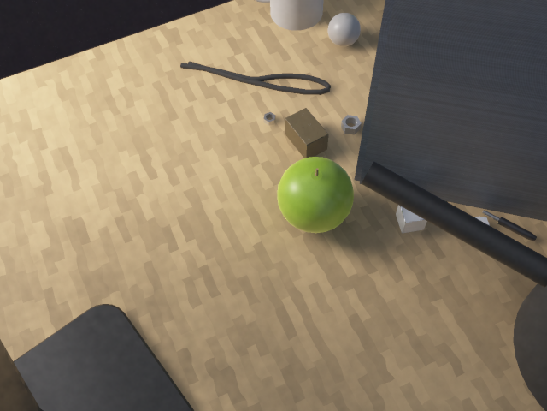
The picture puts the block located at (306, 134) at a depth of 62.8 centimeters.
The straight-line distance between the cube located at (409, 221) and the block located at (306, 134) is 14.4 centimeters.
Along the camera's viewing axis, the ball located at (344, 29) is 70.0 centimeters out.
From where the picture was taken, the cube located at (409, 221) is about 57.7 centimeters away.
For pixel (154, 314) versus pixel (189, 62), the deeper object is pixel (189, 62).
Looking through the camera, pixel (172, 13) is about 99.7 centimeters away.
